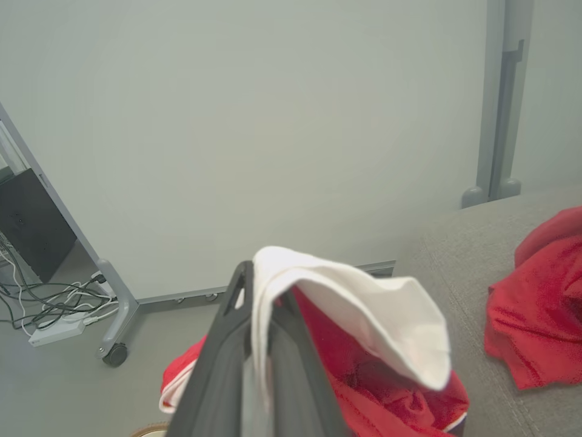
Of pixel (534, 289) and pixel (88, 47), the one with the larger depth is pixel (88, 47).
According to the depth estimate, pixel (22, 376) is 773 millimetres from the camera.
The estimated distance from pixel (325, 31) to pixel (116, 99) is 430 millimetres.
